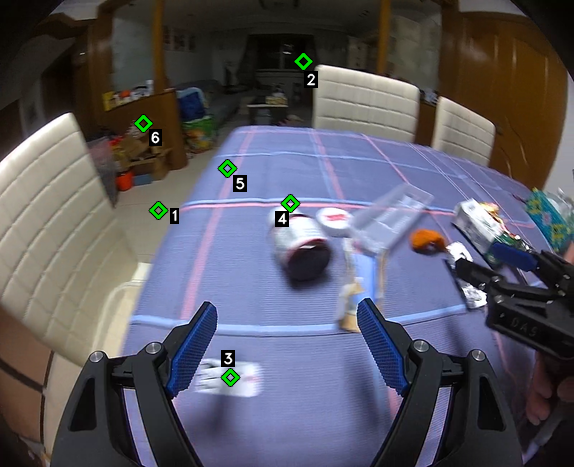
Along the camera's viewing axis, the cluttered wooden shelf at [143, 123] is 1.596 metres out.
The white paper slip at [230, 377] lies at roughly 0.130 metres from the camera.
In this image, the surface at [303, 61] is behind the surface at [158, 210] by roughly 2.760 metres.
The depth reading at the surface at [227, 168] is 0.349 metres.
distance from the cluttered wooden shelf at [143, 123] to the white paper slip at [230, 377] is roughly 2.387 metres
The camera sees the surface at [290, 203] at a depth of 0.275 metres.
